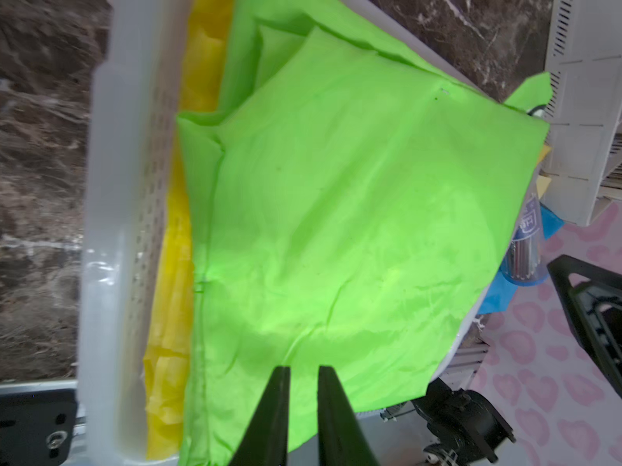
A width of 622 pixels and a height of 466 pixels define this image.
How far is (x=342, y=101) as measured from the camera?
0.118 metres

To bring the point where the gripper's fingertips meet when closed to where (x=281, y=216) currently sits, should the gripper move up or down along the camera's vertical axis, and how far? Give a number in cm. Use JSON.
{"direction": "up", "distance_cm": 5.8}

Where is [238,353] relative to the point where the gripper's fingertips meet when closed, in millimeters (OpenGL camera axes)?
(-36, -9, -42)

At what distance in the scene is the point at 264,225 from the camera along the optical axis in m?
0.123

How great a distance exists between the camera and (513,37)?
0.342 meters

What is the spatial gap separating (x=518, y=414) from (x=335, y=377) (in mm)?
809

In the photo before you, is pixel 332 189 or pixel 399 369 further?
pixel 399 369

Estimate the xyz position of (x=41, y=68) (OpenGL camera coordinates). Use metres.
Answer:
(-0.161, 0.093, -0.152)

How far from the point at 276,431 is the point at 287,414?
0.015m

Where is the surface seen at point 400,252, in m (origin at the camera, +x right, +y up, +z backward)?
(0.055, -0.011, -0.163)

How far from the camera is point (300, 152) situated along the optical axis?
4.67 inches

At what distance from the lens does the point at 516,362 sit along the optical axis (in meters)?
0.642

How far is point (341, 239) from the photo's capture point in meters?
0.141

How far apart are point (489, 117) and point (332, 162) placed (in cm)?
10.7

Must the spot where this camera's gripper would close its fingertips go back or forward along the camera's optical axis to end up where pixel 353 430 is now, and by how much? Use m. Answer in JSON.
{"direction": "back", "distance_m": 0.031}

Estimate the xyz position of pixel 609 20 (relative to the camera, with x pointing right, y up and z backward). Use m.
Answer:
(0.344, 0.230, -0.307)

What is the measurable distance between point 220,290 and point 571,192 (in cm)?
56.0

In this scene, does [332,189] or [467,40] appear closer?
[332,189]

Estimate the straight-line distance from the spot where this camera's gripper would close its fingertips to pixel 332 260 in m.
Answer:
0.061

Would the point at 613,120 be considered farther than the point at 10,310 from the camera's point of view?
Yes

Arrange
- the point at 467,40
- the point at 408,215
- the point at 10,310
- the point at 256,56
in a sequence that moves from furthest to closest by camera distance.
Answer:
the point at 467,40, the point at 10,310, the point at 408,215, the point at 256,56

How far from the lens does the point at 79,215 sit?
184mm

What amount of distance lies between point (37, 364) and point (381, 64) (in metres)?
0.313

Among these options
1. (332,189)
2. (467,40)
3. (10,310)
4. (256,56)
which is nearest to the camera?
(256,56)

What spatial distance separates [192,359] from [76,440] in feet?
0.712

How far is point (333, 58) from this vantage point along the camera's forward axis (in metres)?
0.109

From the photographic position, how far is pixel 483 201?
173 mm
